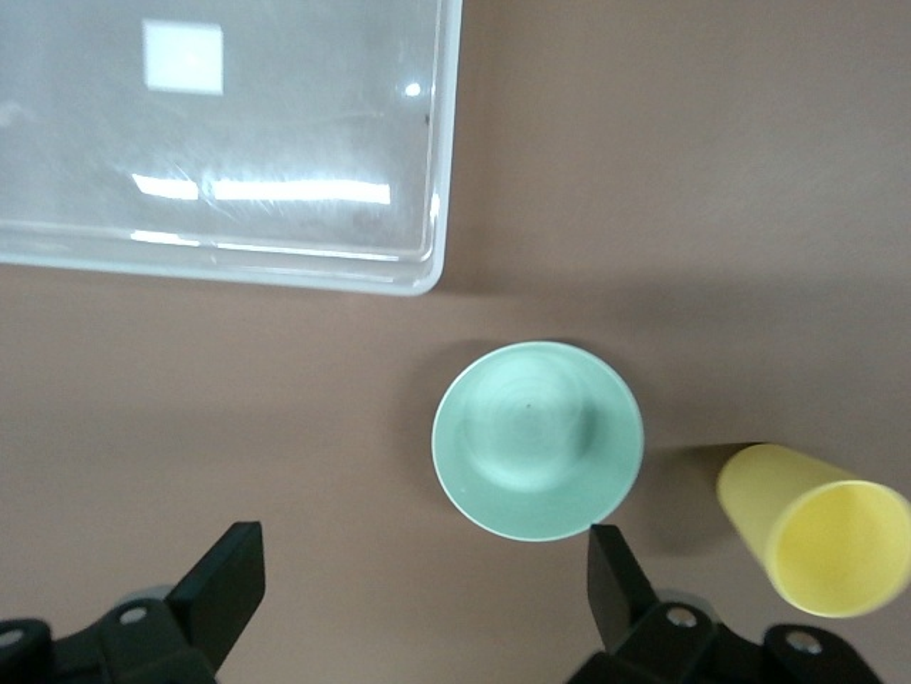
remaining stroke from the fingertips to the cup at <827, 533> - 16 cm
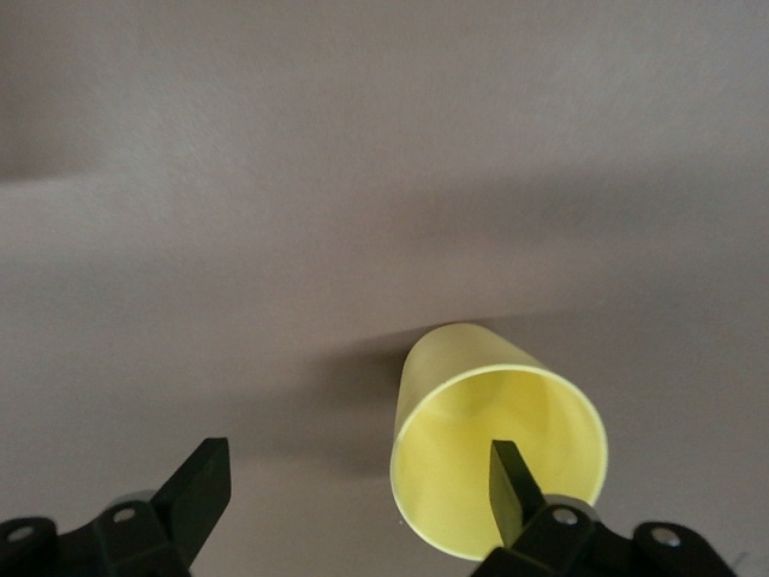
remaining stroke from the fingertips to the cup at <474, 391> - 7 cm
